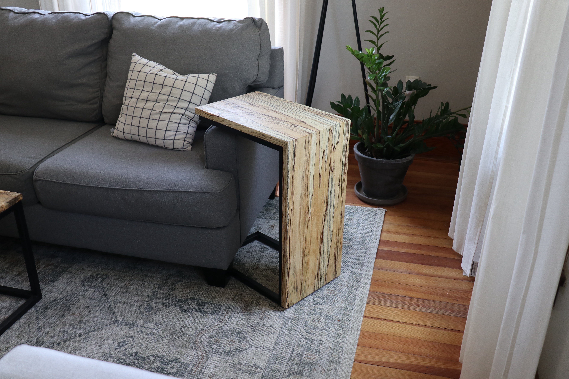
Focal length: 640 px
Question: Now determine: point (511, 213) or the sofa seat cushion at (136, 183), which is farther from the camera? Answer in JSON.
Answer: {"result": "sofa seat cushion at (136, 183)"}

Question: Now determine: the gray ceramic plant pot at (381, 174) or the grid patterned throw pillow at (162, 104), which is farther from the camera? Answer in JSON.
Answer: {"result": "gray ceramic plant pot"}

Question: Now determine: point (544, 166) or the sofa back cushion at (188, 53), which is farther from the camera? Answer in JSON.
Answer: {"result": "sofa back cushion at (188, 53)"}

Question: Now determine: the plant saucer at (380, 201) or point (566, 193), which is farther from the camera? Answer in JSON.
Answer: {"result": "plant saucer at (380, 201)"}

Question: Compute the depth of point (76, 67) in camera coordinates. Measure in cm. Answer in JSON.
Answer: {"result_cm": 272.1}

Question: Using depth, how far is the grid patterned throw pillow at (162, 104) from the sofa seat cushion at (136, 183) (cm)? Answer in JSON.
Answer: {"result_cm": 37.1}

